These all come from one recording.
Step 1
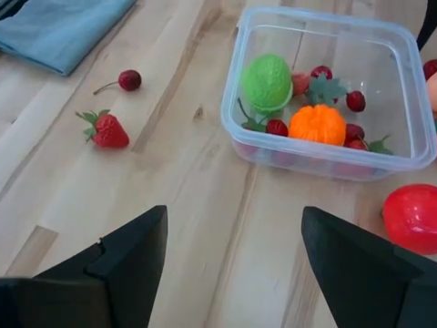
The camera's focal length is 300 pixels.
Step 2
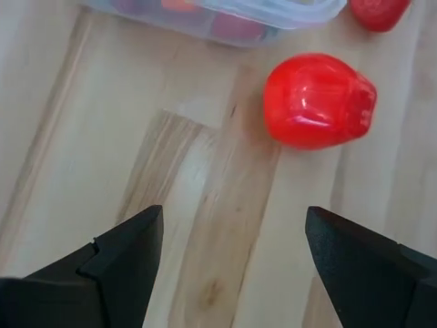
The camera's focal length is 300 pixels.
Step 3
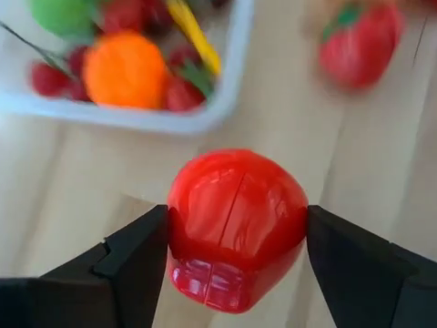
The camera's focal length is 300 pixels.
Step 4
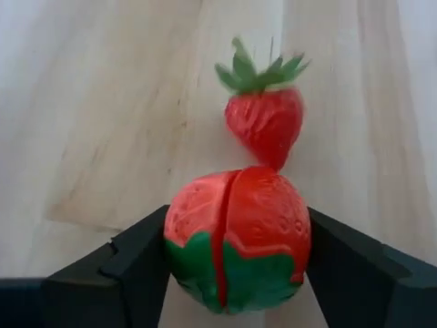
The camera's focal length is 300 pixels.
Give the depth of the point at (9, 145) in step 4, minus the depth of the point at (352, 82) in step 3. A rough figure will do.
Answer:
-7 cm
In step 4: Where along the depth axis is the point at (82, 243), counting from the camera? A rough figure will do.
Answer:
11 cm
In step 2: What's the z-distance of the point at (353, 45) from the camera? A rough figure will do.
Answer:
23 cm
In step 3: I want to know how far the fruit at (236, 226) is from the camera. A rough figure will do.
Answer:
9 cm
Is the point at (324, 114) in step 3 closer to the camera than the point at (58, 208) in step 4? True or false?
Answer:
false
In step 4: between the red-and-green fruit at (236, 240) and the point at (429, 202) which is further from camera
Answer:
the point at (429, 202)
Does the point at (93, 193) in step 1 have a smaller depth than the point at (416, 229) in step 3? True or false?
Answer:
false
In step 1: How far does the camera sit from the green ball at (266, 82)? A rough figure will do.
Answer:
28 cm
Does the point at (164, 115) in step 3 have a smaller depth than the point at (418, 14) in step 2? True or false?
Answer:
true
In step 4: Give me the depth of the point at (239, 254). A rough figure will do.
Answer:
7 cm
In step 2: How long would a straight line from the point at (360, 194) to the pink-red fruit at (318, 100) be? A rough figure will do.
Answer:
9 cm
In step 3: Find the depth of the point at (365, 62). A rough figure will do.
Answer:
17 cm
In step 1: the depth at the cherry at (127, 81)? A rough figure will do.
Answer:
32 cm
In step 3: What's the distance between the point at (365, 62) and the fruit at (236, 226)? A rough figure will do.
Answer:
13 cm
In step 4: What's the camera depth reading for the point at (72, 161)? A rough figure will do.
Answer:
12 cm
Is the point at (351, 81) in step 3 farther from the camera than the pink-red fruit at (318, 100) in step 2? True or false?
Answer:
true
